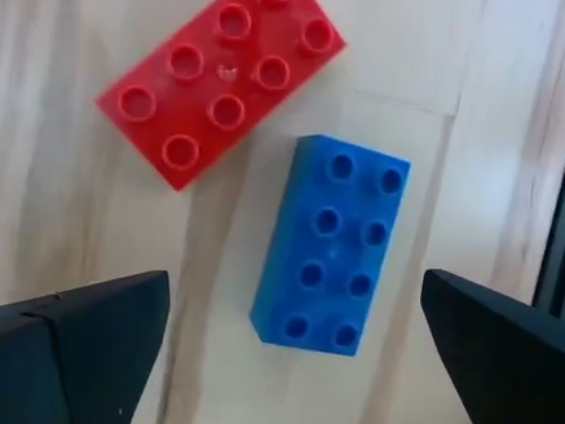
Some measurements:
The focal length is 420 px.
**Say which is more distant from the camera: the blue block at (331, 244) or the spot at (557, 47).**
The spot at (557, 47).

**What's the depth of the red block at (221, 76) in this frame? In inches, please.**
4.5 in.

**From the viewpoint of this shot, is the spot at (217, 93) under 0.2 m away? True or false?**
True.

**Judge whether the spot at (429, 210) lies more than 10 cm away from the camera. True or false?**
True.

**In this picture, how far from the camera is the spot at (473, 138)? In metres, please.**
0.165 m.

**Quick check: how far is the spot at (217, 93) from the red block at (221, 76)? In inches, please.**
0.2 in.

